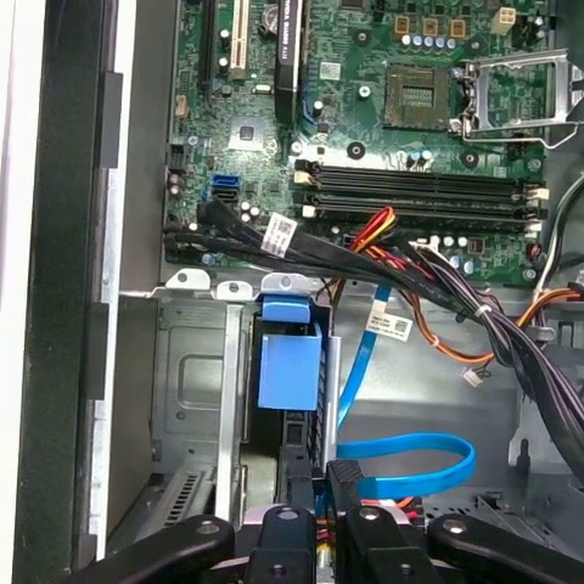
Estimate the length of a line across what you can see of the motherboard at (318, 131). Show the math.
Actual span ≈ 24.0 cm
Edge pixels: (172, 124), (540, 143)
Span in the image = sqrt((540 - 172)^2 + (143 - 124)^2) = 368 px
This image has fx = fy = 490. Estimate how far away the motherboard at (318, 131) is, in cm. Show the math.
Distance = focal length * actual span / span in the image = 490 * 24.0 / 368 = 32.0 cm
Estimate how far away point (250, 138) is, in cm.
30.9
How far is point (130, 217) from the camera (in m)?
0.235
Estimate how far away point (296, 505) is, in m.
0.126
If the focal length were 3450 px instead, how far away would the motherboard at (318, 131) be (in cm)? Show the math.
Distance = focal length * actual span / span in the image = 3450 * 24.0 / 368 = 225.0 cm
